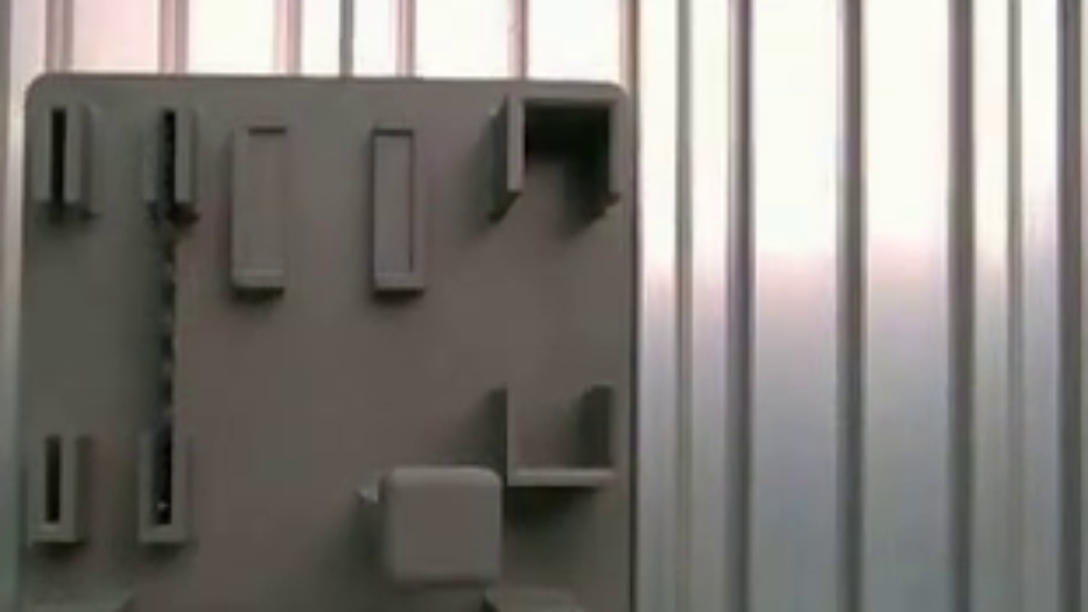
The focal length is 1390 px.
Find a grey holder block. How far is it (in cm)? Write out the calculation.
Location: (432, 508)
Endpoints: (379, 526), (502, 526)
Size in the image = 502 − 379 = 123 px
Real size ≈ 3.0 cm
Depth = focal length × real size ÷ size in the image = 1390 × 3.0 ÷ 123 = 33.9 cm
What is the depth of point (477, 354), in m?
0.47
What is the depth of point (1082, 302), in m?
0.49
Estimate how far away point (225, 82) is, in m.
0.47
